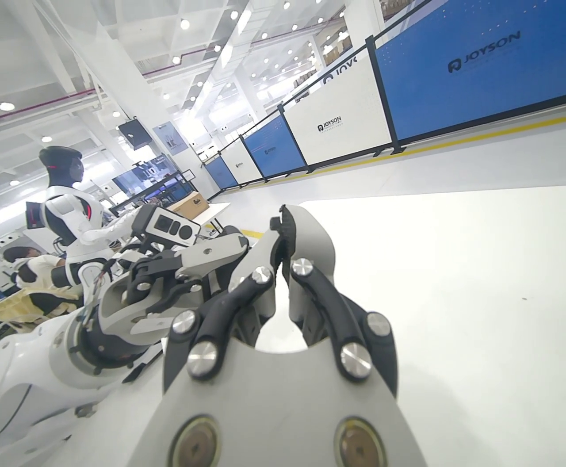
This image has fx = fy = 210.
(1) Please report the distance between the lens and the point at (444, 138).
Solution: 1.91 m.
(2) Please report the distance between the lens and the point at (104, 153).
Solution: 4.67 m.
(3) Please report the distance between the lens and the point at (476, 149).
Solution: 1.55 m.
